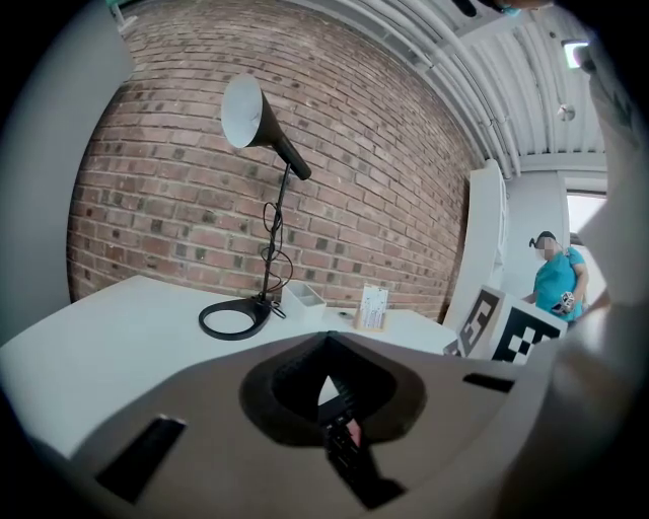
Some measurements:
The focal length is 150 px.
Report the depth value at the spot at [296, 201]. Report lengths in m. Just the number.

0.49

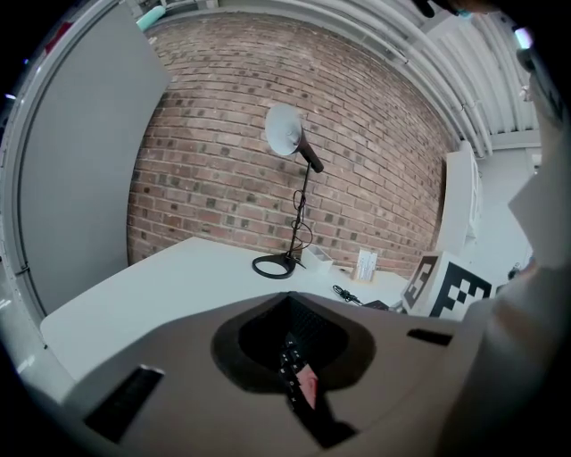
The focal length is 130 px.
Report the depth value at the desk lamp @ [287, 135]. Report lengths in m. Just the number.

0.38

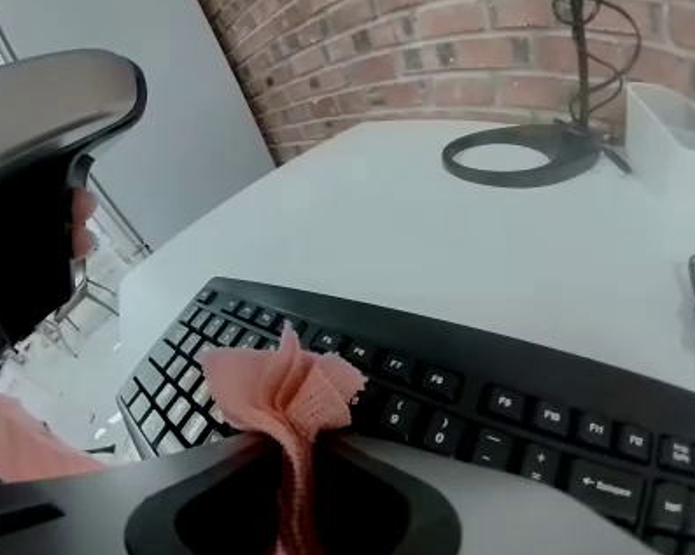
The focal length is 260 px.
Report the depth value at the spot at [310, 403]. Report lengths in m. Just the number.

0.10

